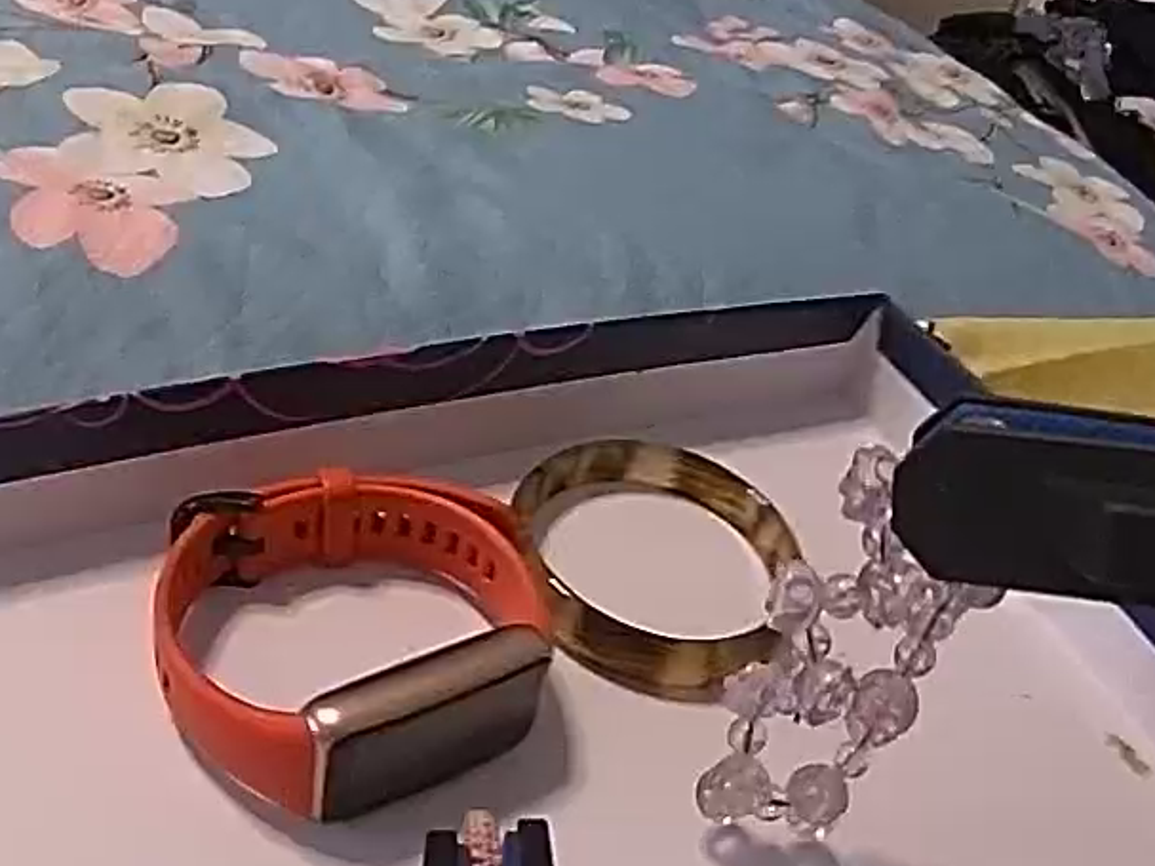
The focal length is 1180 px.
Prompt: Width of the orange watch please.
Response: 6.6 centimeters.

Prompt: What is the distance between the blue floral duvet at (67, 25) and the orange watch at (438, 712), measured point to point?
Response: 51.7 centimeters.

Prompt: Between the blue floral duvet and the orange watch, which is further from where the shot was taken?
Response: The blue floral duvet.

